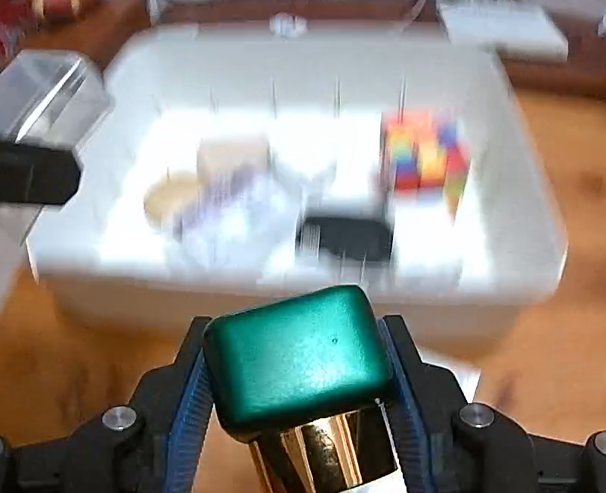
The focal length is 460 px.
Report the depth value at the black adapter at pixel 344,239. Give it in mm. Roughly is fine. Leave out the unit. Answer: 273
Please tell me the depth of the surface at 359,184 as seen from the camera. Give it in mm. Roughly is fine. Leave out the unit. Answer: 357
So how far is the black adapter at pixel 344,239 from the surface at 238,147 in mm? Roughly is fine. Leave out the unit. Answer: 133
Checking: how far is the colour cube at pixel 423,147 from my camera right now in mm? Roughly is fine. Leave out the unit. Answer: 302
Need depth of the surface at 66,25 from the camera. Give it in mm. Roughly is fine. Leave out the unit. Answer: 1021
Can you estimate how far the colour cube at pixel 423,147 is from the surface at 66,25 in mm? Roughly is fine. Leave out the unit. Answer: 1142
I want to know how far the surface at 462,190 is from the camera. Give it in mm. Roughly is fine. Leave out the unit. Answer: 309
